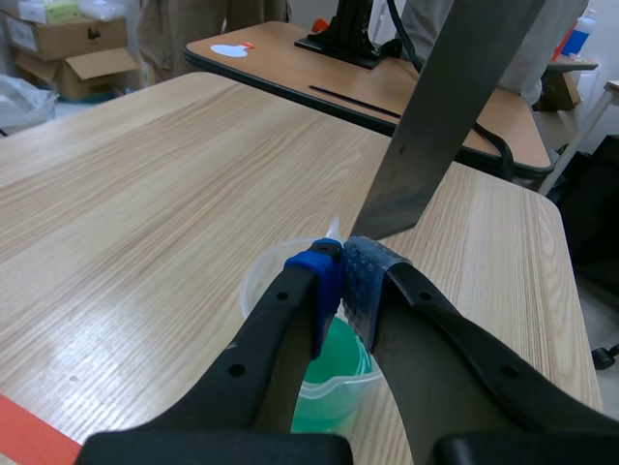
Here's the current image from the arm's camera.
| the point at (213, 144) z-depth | 45.4 centimetres. |
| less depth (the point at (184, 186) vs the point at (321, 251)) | The point at (321, 251). |
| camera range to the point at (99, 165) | 38.4 centimetres. |
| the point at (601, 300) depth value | 156.5 centimetres. |
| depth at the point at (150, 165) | 40.0 centimetres. |
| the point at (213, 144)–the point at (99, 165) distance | 12.7 centimetres. |
